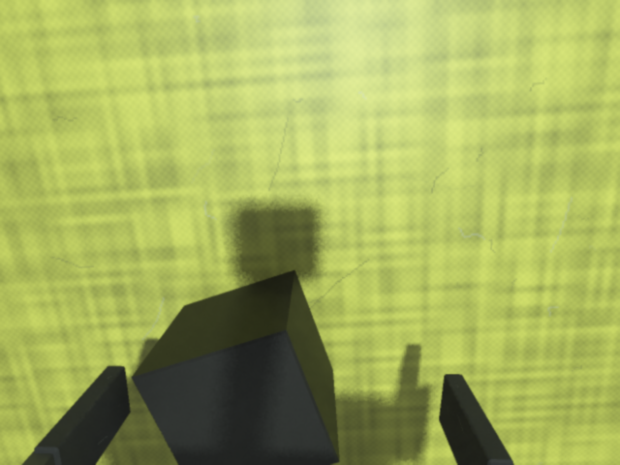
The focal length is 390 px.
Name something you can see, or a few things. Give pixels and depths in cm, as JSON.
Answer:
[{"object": "cube", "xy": [244, 380], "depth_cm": 11.7}]

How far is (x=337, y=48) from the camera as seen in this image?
13.8 cm

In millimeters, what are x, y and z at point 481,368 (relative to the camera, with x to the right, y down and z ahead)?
(77, 61, 172)

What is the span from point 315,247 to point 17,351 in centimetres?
14.2

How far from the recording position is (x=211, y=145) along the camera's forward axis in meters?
0.148

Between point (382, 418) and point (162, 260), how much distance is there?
12.3 centimetres

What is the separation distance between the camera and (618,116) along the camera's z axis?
14.3 centimetres

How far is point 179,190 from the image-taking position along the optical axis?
0.501 ft

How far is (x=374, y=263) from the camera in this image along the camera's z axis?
160mm

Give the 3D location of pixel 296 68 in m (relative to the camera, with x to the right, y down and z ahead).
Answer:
(-0.005, -0.060, 0.140)

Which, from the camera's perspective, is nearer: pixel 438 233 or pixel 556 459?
pixel 438 233

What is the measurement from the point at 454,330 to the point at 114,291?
5.81 inches

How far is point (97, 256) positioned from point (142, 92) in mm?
70

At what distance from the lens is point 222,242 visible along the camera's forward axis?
0.519 feet

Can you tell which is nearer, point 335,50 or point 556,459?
point 335,50

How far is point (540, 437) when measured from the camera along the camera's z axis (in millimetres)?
181

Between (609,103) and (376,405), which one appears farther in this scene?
(376,405)

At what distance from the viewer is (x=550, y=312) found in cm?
16.4
